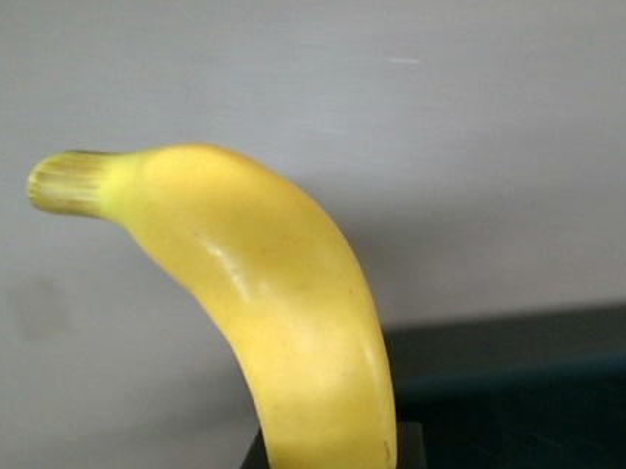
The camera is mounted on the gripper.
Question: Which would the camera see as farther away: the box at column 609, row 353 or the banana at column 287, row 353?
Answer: the box

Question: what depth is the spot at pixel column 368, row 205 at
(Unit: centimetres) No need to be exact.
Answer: 28 centimeters

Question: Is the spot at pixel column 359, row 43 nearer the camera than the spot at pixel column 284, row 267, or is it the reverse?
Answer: the spot at pixel column 284, row 267

